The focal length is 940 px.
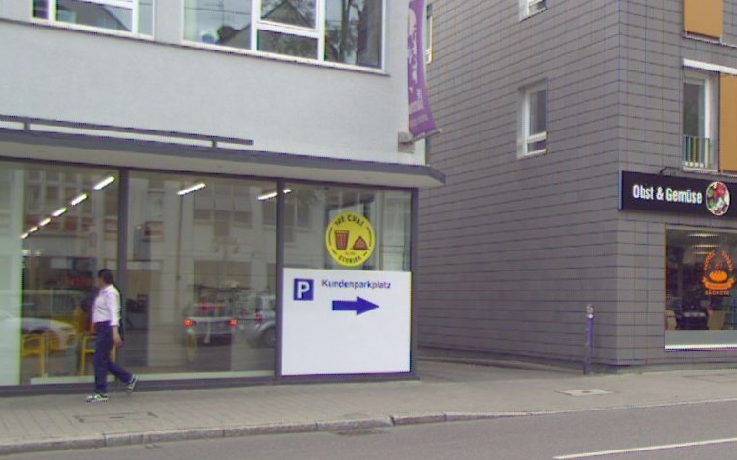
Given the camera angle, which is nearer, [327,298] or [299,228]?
[327,298]

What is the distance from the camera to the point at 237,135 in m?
12.9

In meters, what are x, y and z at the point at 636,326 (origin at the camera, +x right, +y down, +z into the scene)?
(4.80, 1.66, 16.30)

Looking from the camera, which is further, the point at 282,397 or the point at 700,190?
the point at 700,190

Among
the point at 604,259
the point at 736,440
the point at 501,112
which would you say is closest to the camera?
the point at 736,440

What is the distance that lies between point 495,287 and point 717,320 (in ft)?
15.3

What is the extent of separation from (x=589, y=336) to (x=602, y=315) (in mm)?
498

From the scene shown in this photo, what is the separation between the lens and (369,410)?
35.0 ft

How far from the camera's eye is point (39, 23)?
12801 mm

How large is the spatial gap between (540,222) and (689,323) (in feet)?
11.2

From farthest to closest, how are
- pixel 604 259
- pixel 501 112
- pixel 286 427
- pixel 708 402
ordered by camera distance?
1. pixel 501 112
2. pixel 604 259
3. pixel 708 402
4. pixel 286 427

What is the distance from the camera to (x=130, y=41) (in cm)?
1324

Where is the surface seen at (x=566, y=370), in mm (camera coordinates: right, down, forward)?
(3348, 2272, 15477)

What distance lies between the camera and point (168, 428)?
31.9ft

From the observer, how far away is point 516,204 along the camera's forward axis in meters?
19.0

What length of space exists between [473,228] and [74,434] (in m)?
12.5

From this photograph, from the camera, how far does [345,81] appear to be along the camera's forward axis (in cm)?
1449

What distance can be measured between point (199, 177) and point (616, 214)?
7.15 metres

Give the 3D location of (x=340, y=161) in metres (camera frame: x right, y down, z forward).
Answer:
(-0.35, -0.91, 13.25)

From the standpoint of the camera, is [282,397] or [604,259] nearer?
[282,397]

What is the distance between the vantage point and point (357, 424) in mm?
10292

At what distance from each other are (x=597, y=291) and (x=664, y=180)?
7.61 ft

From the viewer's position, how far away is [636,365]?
634 inches
